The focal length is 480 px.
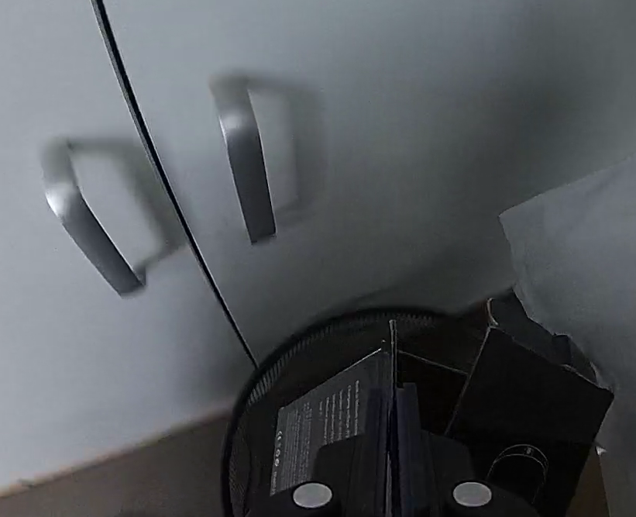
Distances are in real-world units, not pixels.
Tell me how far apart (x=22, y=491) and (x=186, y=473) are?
0.251m

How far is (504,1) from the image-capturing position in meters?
0.182

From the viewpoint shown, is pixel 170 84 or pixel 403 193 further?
pixel 403 193

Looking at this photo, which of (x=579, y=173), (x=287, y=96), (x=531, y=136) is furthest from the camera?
(x=579, y=173)

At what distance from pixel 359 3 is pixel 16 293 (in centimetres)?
21.1

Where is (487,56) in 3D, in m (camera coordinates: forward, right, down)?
(0.211, 0.080, -0.101)

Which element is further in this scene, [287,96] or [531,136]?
[531,136]

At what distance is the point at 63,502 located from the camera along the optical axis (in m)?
0.498

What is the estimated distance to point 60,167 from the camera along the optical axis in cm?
16.5

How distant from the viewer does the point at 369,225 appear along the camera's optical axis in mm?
308

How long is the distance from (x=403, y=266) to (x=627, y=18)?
253 mm

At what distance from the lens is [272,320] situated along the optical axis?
368mm

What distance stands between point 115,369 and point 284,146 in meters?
0.217

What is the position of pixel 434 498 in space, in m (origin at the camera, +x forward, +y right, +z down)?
(0.079, 0.021, 0.045)

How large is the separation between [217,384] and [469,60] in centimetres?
34.8

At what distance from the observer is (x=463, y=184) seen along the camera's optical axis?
1.015ft

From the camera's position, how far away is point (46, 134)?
0.508 ft

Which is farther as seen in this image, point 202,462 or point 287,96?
point 202,462

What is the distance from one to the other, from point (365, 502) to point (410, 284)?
1.148ft

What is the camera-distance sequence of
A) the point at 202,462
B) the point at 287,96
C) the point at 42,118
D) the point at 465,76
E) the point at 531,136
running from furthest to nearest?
the point at 202,462 > the point at 531,136 > the point at 465,76 > the point at 287,96 > the point at 42,118

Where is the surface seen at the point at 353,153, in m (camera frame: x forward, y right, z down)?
(0.241, 0.017, -0.054)

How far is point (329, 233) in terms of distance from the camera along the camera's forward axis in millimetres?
298

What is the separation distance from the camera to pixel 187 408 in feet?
1.486
